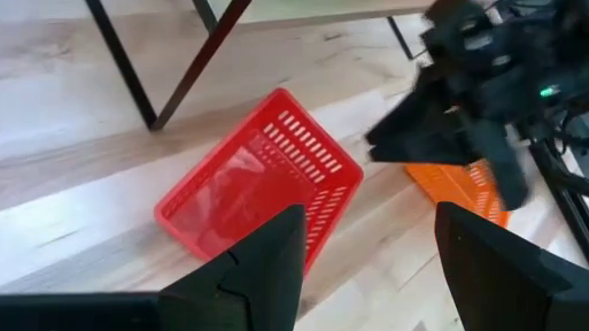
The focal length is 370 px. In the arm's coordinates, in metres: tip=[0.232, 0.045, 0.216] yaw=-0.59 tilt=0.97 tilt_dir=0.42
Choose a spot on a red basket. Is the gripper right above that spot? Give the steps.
Red basket: pixel (257, 193)
Where the gripper would land: (161, 281)
Offset right in the image ≈ 0.069 m
Offset up in the image ≈ 0.081 m
Image right, in the arm's axes = (cos(yaw), sin(yaw)) = (cos(-0.59), sin(-0.59)) = (0.831, -0.556)
Image up, in the arm's axes = (-sin(yaw), cos(yaw)) = (0.556, 0.831)
Move = offset right × image right + offset up × image up = 0.069 × (0.831, -0.556) + 0.081 × (0.556, 0.831) = (0.102, 0.029) m
Goal = tip + move = (0.232, 0.045) + (0.102, 0.029) = (0.334, 0.074) m
Distance to move = √(0.102² + 0.029²) = 0.106 m
Lined up (within 0.02 m)? 0.106 ≥ 0.02, so no
